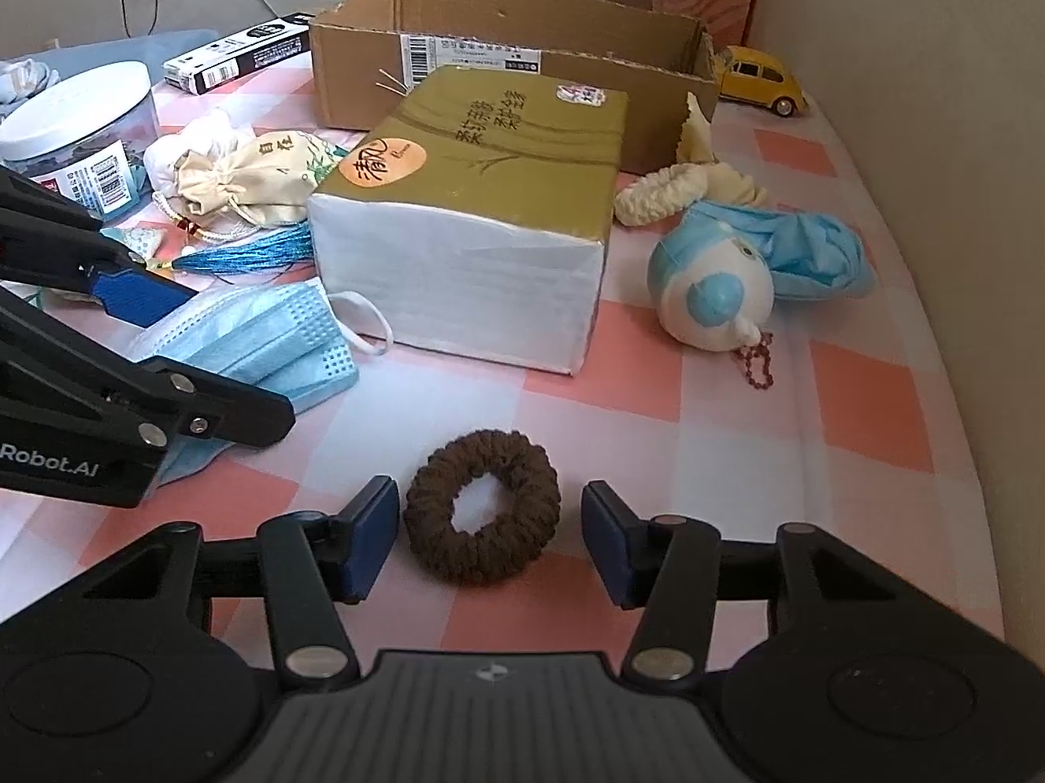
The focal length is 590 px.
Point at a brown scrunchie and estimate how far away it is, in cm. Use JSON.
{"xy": [501, 551], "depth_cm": 14.6}
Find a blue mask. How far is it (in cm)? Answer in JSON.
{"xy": [273, 337], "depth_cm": 16.4}
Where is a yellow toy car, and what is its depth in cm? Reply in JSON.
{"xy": [750, 75], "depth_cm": 39.1}
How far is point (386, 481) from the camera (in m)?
0.136
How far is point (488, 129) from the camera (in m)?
0.205
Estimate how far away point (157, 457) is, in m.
0.107
